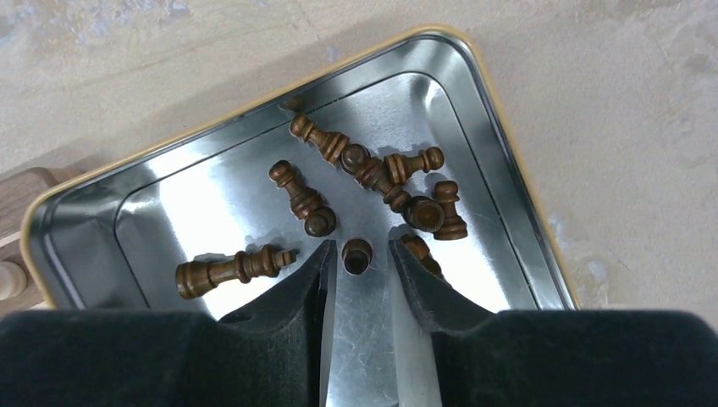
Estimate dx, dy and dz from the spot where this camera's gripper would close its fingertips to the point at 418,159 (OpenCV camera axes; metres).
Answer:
(0.026, -0.038, 0.023)

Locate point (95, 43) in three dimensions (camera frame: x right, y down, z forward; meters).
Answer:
(-0.137, -0.084, 0.183)

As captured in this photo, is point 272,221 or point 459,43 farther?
point 272,221

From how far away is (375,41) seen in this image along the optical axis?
0.185 meters

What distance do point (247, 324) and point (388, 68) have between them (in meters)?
0.136

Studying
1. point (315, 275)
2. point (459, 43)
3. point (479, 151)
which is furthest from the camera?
point (479, 151)

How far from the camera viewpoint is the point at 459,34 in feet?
0.422

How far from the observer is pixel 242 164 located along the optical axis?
0.183 m

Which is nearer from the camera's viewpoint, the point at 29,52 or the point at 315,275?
the point at 315,275

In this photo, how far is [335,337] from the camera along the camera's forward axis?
0.189 m

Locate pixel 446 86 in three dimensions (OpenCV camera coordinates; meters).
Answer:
(0.039, -0.060, 0.179)

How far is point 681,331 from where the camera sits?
33 mm

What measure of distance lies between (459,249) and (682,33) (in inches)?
6.32

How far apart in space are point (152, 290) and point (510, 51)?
0.718ft

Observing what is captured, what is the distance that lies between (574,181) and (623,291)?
0.211ft

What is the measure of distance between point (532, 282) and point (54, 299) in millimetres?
205

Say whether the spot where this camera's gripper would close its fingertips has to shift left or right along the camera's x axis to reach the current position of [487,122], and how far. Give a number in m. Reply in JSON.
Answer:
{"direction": "right", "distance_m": 0.051}

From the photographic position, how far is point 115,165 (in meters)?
0.134

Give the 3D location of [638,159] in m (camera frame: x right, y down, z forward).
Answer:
(0.143, -0.026, 0.190)

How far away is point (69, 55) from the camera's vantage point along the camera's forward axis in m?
0.183

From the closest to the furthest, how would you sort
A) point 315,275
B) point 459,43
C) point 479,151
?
point 315,275, point 459,43, point 479,151

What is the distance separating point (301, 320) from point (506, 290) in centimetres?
14.6

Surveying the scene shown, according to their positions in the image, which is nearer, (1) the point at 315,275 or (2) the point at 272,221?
(1) the point at 315,275

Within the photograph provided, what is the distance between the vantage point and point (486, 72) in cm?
13.0

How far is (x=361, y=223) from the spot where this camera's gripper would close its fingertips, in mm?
37

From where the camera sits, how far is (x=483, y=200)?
18.6 centimetres

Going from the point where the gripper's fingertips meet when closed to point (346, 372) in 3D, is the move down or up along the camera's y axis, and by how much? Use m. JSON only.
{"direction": "down", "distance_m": 0.069}
